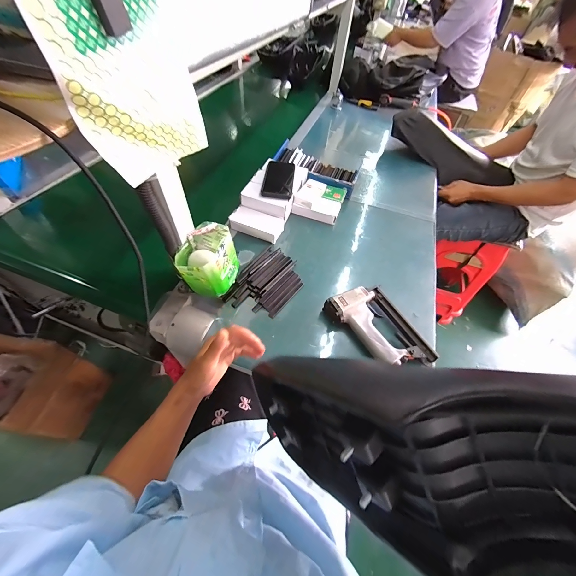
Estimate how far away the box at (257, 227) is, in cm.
62.8
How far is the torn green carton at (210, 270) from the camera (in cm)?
46.6
